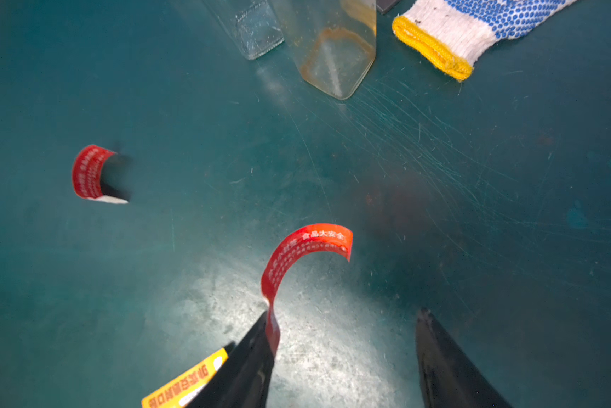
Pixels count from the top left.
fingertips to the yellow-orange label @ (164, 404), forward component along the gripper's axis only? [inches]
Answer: about 1.1 inches
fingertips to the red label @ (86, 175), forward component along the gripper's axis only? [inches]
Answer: about 5.3 inches
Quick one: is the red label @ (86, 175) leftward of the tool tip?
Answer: yes
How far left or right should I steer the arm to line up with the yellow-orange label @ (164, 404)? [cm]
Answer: left: 13.1 centimetres
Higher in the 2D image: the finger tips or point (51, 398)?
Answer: the finger tips
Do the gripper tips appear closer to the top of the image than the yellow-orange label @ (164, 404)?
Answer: yes
